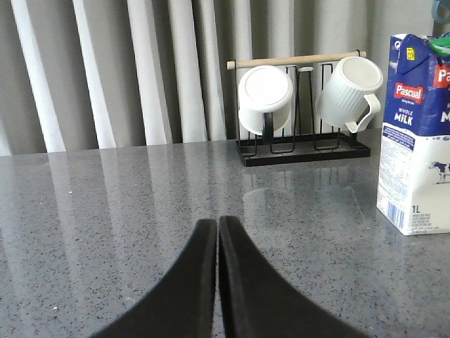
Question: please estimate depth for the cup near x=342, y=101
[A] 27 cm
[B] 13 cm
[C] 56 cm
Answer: [C]

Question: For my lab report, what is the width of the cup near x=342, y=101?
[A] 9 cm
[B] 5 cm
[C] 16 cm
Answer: [A]

